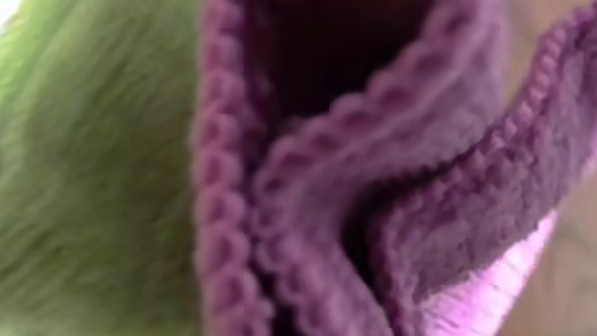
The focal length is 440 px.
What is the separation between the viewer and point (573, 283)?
13.70 inches

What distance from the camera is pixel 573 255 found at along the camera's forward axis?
1.087ft

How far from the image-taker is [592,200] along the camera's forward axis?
32.7 cm

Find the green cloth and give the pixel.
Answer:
(48, 210)

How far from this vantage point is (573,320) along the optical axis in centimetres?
37.5

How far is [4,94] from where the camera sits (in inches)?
3.18

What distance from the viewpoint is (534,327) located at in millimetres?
323

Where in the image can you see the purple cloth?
[343,210]

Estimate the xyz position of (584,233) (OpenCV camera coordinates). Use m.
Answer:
(0.233, 0.053, 0.333)

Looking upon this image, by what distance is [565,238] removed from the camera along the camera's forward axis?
315 mm

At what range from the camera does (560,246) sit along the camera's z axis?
31.1 cm
